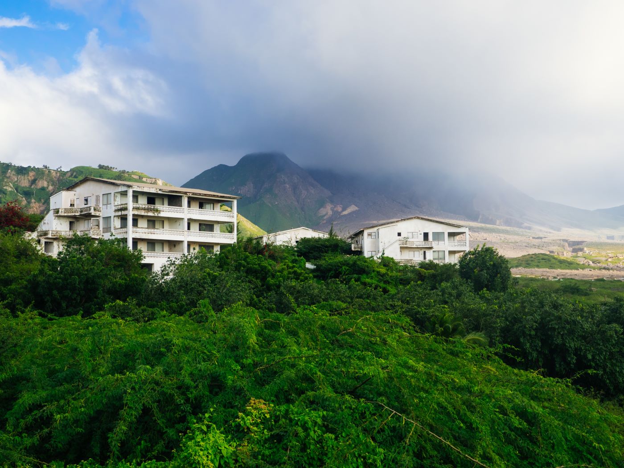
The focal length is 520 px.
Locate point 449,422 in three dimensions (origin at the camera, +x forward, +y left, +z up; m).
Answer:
(8.98, -2.35, -3.24)

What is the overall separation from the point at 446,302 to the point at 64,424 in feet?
88.9

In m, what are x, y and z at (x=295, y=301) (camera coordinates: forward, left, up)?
(29.83, 0.93, -3.85)

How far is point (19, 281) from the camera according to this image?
29047mm

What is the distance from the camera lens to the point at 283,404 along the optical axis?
867cm

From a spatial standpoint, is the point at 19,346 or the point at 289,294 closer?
the point at 19,346

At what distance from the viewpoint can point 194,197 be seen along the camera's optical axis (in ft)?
169

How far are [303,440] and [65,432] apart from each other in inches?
157

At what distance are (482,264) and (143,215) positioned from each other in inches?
1242

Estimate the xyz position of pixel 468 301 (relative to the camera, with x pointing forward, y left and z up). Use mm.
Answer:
(31000, -9261, -4029)

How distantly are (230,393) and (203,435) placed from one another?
156 cm

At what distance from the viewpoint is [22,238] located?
39.4 metres

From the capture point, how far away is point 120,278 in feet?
101

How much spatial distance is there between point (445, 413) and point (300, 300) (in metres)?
20.3

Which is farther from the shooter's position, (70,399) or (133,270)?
(133,270)

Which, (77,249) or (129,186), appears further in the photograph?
(129,186)

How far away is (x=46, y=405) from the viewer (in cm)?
927

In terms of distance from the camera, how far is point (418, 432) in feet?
27.0

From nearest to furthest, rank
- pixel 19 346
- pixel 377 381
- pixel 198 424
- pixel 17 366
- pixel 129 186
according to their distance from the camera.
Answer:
pixel 198 424 < pixel 377 381 < pixel 17 366 < pixel 19 346 < pixel 129 186

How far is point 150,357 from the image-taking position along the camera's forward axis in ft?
35.4

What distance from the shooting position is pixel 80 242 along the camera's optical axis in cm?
3356

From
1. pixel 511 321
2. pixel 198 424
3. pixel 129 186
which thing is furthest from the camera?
pixel 129 186

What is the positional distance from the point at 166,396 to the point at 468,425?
5263mm
